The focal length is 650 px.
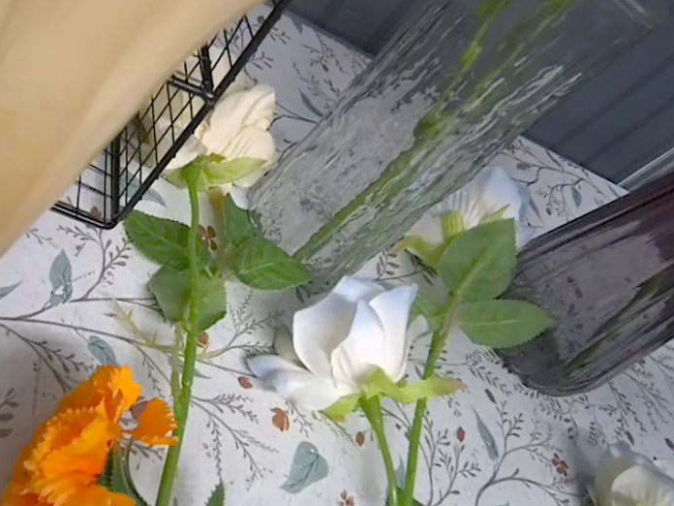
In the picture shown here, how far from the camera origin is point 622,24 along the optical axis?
28.3 centimetres

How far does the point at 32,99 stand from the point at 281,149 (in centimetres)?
34.2

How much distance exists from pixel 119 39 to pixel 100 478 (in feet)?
0.53

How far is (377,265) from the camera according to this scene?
44.4 centimetres

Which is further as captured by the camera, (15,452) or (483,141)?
(483,141)

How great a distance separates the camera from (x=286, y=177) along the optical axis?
376mm

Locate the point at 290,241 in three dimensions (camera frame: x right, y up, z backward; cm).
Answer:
(-2.9, 0.5, -37.4)

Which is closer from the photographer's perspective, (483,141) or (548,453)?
(483,141)

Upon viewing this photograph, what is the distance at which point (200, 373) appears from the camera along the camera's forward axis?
0.30 m

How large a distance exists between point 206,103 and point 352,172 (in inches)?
4.18

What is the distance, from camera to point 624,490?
0.42 meters

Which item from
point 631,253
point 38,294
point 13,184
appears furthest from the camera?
point 631,253

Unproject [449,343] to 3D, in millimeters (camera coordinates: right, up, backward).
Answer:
(67, -56, -448)

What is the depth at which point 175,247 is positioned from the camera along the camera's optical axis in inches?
12.63

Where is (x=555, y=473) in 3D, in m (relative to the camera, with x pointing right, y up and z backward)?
(0.132, -0.133, -0.452)

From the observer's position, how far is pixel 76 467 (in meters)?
0.20

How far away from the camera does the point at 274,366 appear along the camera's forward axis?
330 millimetres

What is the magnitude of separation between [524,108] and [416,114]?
44mm

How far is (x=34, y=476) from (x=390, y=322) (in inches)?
7.35

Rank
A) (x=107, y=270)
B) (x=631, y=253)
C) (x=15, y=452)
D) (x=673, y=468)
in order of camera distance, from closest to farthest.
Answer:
(x=15, y=452) < (x=107, y=270) < (x=631, y=253) < (x=673, y=468)

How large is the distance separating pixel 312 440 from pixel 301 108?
0.796ft

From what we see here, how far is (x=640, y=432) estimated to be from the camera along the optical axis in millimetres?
555

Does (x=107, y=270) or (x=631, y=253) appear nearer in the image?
(x=107, y=270)
